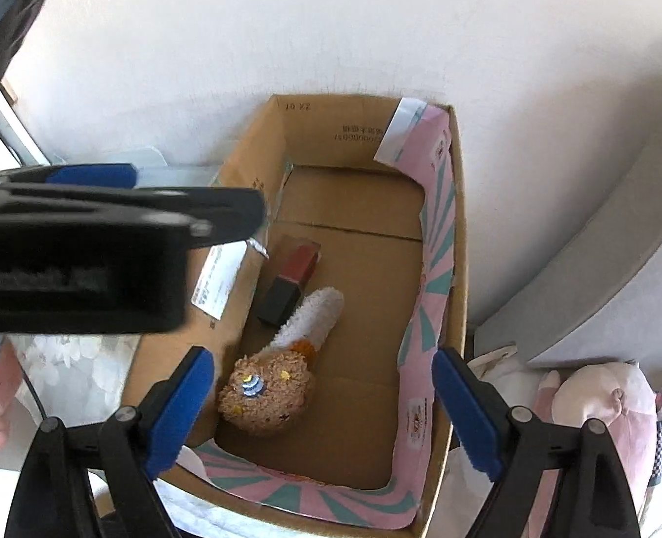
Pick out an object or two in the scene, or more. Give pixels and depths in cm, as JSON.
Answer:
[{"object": "cardboard box", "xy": [460, 249], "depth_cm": 14.9}, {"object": "fuzzy brown plush toy", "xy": [271, 391], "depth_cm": 16.5}, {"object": "lipstick", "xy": [291, 285], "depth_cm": 22.9}]

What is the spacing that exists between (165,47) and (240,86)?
0.305 ft

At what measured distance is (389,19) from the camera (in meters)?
0.166

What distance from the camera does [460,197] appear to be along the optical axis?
164 mm

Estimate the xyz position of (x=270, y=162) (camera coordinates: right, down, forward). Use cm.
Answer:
(-5.4, -9.6, 25.5)

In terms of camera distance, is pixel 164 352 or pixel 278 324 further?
pixel 278 324

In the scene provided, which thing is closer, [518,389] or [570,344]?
[570,344]

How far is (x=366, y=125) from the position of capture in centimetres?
25.0

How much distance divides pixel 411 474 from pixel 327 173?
0.891 feet

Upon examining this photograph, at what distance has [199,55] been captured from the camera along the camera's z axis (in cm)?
21.0

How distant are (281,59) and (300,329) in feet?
0.735

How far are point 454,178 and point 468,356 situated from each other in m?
0.525

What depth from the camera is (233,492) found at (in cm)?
10.8

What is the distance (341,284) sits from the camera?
0.789ft

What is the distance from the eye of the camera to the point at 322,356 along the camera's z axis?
213 millimetres

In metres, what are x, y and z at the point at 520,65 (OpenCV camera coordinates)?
(0.157, -0.165, 0.165)

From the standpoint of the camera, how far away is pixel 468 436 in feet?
0.242

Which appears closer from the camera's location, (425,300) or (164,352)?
(164,352)
